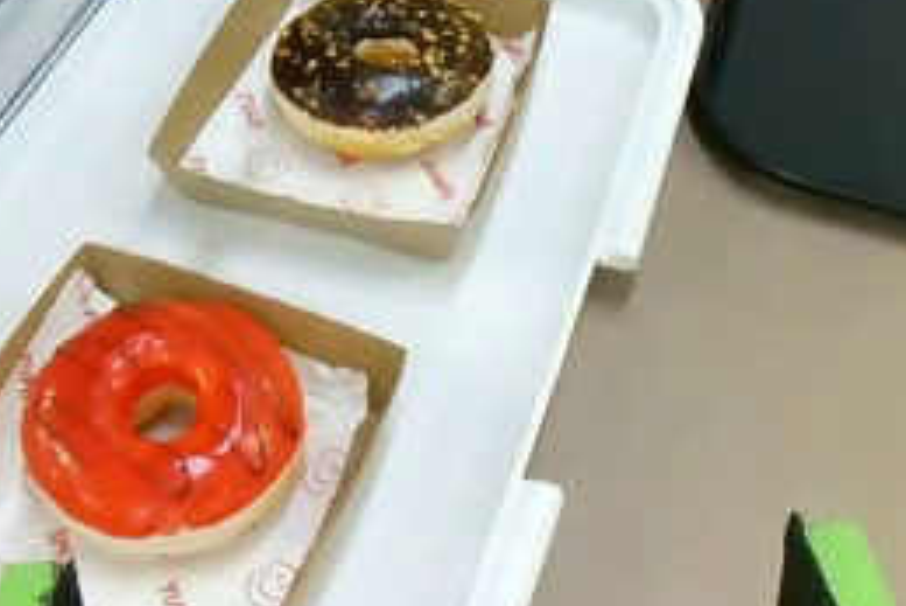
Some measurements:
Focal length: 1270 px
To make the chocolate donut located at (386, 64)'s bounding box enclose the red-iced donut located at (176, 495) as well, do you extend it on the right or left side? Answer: left
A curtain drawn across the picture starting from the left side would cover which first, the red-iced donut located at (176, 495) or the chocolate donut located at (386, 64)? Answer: the red-iced donut
